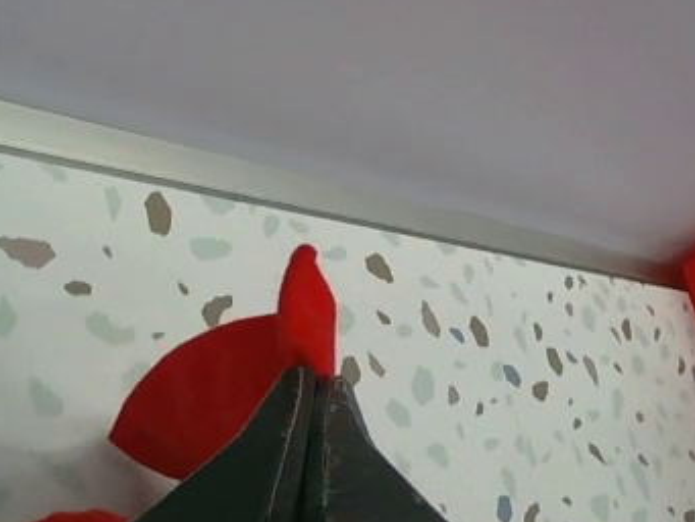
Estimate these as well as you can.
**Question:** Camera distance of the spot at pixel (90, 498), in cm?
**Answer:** 26.8

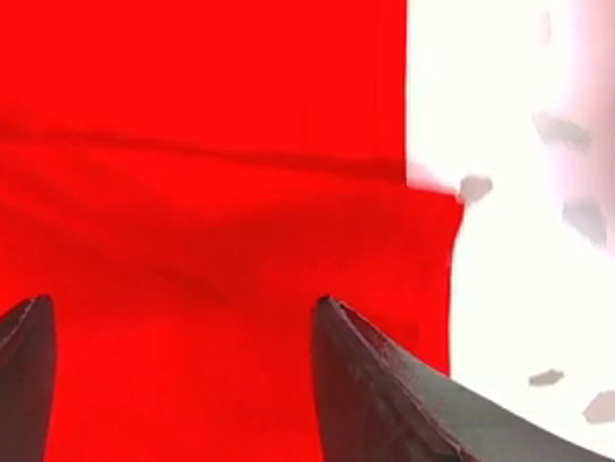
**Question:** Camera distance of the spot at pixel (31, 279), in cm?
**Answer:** 20.5

